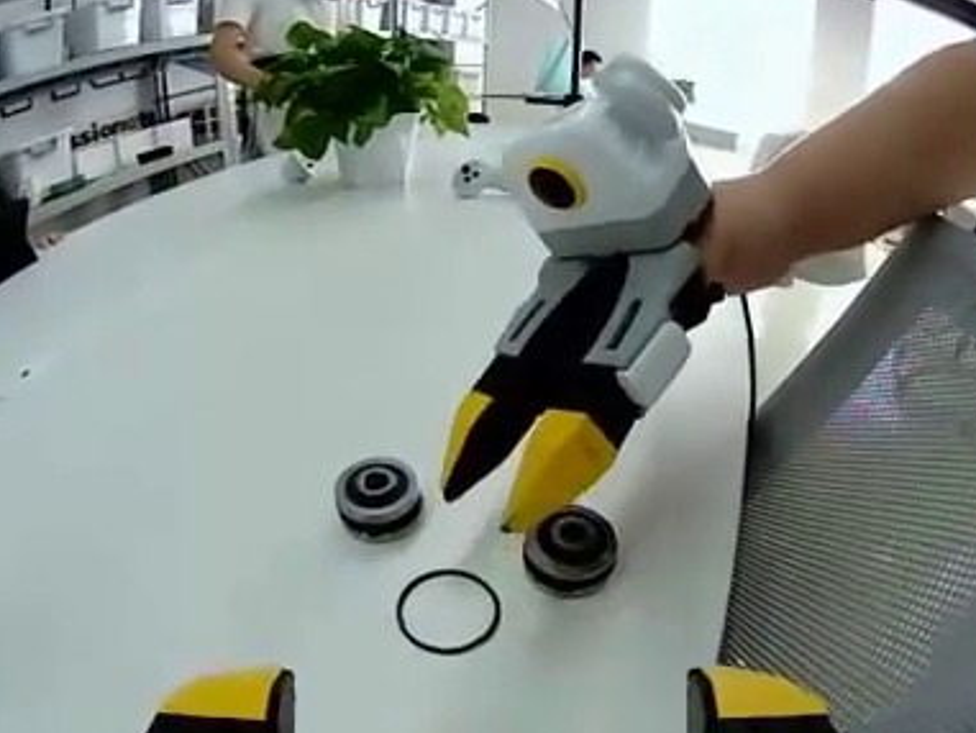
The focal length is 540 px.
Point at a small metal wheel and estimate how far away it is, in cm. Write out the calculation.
Pixel: (377, 490)
Endpoints: (336, 498), (421, 498)
Size in the image = 421 - 336 = 85 px
True size ≈ 4.1 cm
Depth = focal length · true size / size in the image = 540 · 4.1 / 85 = 26.0 cm
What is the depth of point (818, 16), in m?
3.281
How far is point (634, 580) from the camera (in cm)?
24.1
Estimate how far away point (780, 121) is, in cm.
397.2
